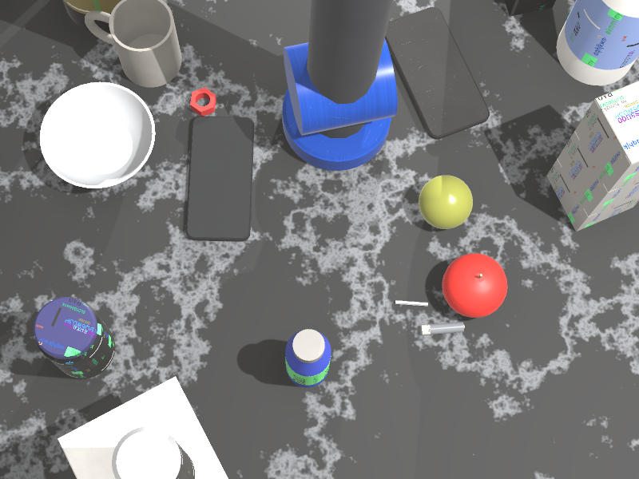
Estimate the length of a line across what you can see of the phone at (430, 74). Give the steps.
True size ≈ 7.2 cm
Edges: (406, 86), (464, 59)
Size in pixels = √((464 - 406)² + (86 - 59)²) = 64 px
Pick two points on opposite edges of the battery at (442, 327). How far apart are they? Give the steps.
True size ≈ 4.5 cm
Edges: (421, 330), (464, 326)
Size in pixels = √((464 - 421)² + (330 - 326)²) = 43 px
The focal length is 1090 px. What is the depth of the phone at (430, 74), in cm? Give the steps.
Distance = focal length × true size / size in pixels = 1090 × 7.2 / 64 = 122.6 cm
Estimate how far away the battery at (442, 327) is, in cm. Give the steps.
Distance = focal length × true size / size in pixels = 1090 × 4.5 / 43 = 114.1 cm
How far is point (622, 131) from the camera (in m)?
0.982
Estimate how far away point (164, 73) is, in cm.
118.2
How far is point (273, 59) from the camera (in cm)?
121.9
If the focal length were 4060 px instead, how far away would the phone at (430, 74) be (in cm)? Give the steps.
Distance = focal length × true size / size in pixels = 4060 × 7.2 / 64 = 456.8 cm
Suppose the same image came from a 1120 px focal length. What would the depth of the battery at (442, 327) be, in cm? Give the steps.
Distance = focal length × true size / size in pixels = 1120 × 4.5 / 43 = 117.2 cm
